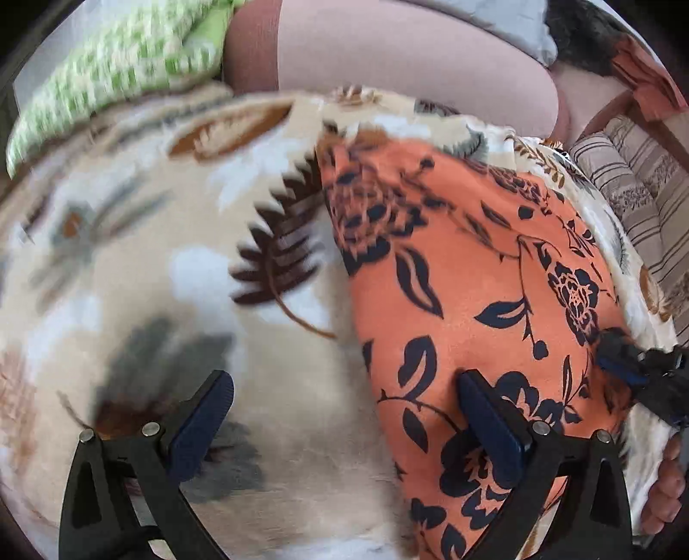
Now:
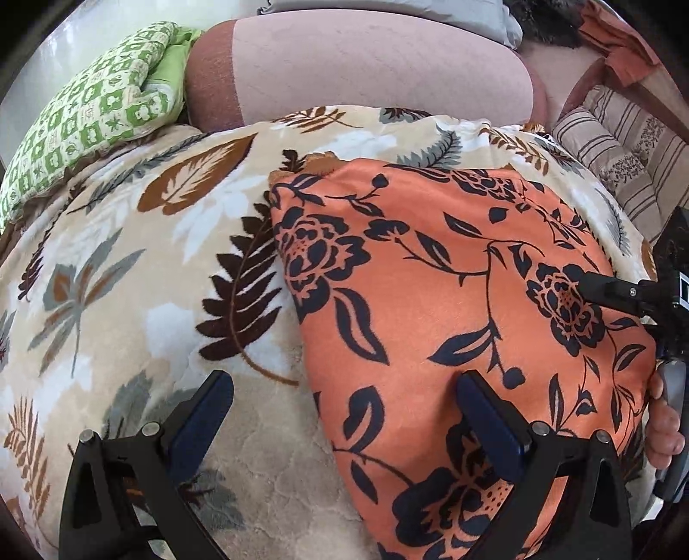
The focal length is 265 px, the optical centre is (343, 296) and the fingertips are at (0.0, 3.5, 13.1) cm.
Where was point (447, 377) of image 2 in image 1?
[492, 337]
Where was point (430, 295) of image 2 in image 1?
[477, 266]
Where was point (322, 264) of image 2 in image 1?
[382, 222]
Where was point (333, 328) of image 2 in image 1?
[393, 280]
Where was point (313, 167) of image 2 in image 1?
[366, 136]
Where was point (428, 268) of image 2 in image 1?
[475, 243]
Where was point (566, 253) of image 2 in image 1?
[578, 260]
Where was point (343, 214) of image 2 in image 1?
[397, 183]
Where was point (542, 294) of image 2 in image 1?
[558, 288]
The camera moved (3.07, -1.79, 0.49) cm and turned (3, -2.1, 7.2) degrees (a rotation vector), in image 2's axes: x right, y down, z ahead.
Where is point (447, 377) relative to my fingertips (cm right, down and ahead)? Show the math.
Same point in image 1: (492, 337)
Lens distortion: too large to triangulate
Estimated depth: about 9.8 cm
Right of the camera: about 4.2 cm
Down from the camera: about 3.3 cm
Offset = (right, down, depth) - fingertips = (4.2, 3.3, 9.8) - (0.0, 3.5, 13.1) = (4.2, -0.2, -3.3) cm
Between the fingers? maybe
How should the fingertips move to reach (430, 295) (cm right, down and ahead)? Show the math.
Same point in image 1: (477, 266)
Lens distortion: too large to triangulate
Estimated depth: about 11.4 cm
Right of the camera: about 3.9 cm
Down from the camera: about 0.0 cm
Offset = (right, down, depth) - fingertips = (3.9, 0.0, 11.4) - (0.0, 3.5, 13.1) = (3.9, -3.5, -1.7) cm
Between the fingers? no
